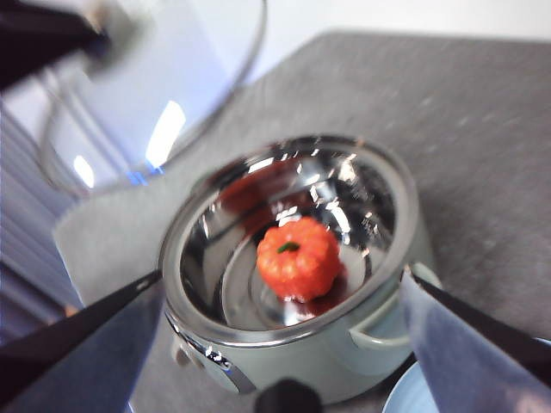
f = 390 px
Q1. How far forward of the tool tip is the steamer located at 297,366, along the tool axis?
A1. Projected onto the approach axis, the distance from the fingertips to the steamer located at 297,366 comes to 10.1 cm.

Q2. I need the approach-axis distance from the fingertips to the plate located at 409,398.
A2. For the fingertips to be even with the plate located at 409,398, the arm must advance 12.8 cm.

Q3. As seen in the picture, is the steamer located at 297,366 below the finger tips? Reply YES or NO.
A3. YES.

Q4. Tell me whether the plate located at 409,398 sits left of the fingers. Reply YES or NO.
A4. NO

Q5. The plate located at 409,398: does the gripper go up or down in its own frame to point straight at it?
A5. In the end effector's frame, pointing straight at the plate located at 409,398 requires the gripper to move down.

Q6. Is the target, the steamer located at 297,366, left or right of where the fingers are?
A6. To grasp the steamer located at 297,366, the jaws have to slide right.

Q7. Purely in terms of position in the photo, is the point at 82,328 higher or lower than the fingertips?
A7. In the photo, the point at 82,328 appears lower than the fingertips.

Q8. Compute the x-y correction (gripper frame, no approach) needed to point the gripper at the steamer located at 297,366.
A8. The in-plane displacement from the gripper axis to the steamer located at 297,366 amounts to 1.1 cm right and 13.5 cm down.

